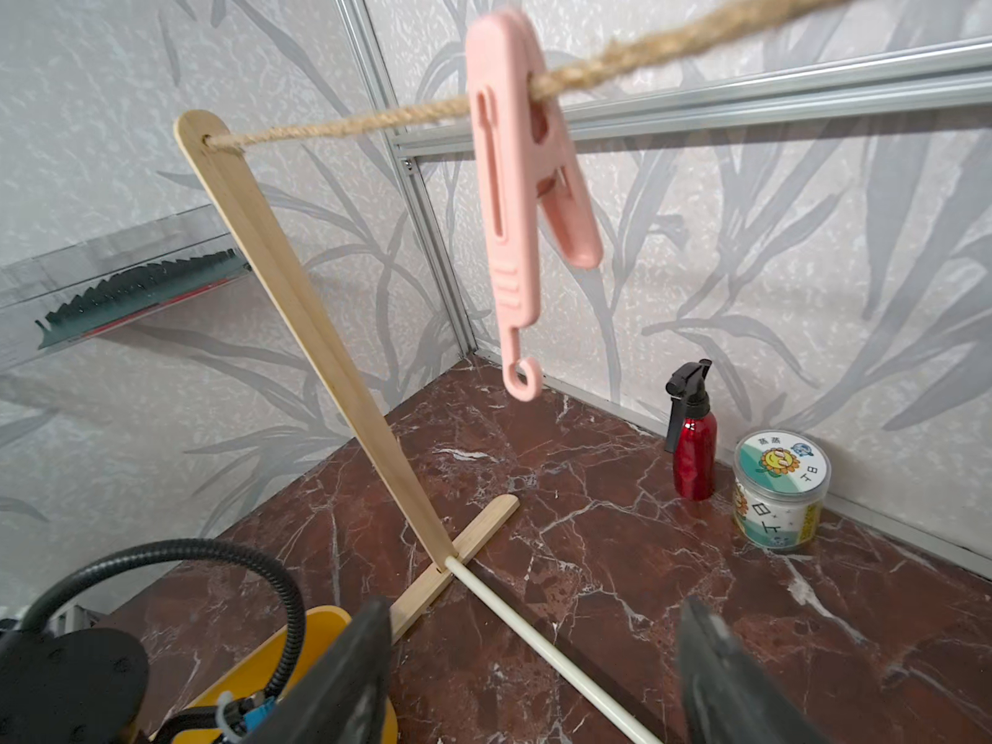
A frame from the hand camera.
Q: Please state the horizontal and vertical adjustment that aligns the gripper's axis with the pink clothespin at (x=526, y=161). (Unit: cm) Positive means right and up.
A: [-0.2, 8.6]
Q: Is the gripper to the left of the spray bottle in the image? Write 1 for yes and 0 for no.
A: 1
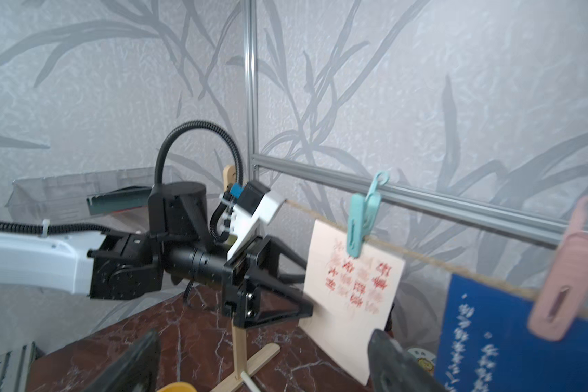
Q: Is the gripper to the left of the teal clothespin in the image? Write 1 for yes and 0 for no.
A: 1
